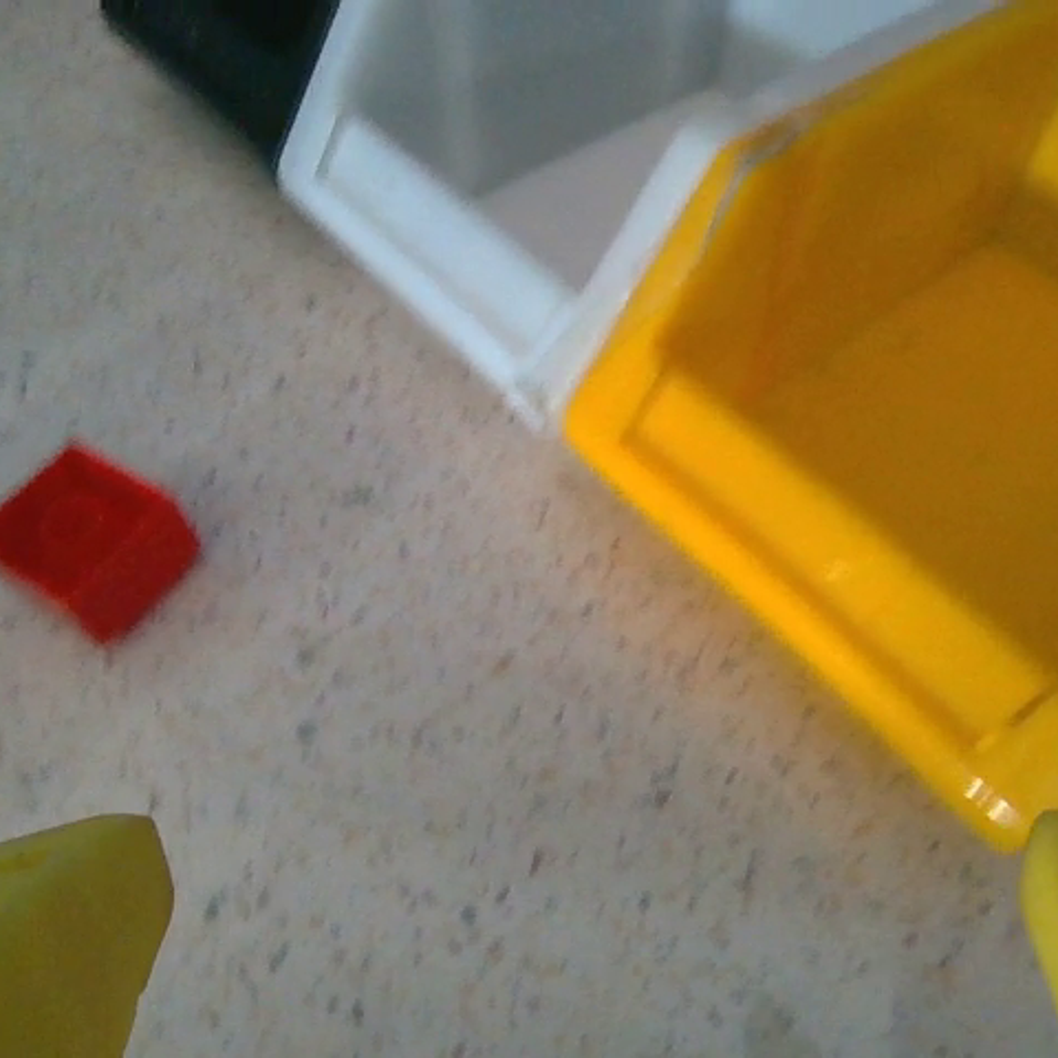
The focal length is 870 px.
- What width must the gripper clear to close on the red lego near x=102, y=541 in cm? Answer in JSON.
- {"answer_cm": 3.7}
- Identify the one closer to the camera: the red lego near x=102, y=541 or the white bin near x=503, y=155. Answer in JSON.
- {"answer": "red lego"}
